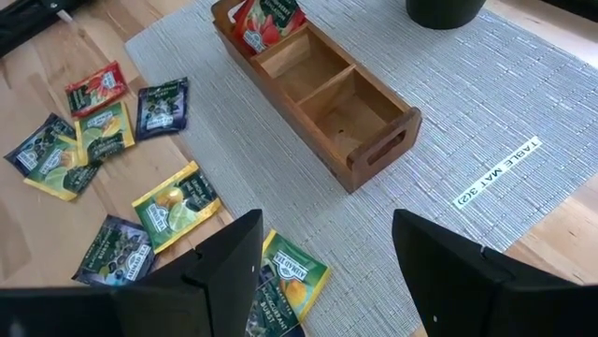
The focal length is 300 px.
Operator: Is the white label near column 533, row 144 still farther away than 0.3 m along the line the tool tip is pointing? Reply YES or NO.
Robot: NO
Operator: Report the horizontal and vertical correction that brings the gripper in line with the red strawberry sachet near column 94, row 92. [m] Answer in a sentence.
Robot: Shift it 0.285 m left and 0.013 m up.
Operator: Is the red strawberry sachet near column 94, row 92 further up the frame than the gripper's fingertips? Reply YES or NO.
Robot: YES.
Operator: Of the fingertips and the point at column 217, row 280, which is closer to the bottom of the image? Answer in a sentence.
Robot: The point at column 217, row 280 is nearer the bottom of the image than the fingertips.
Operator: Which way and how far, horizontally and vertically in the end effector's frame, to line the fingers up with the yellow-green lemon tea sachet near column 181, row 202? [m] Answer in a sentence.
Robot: Move the gripper 0.134 m left and 0.081 m down.
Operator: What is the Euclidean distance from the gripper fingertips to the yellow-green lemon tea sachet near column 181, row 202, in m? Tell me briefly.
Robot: Approximately 0.233 m.
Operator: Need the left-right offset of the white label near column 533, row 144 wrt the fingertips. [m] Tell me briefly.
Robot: 0.192 m right, approximately.
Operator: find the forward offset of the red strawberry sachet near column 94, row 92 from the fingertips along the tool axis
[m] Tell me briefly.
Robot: Looks like 0.300 m.
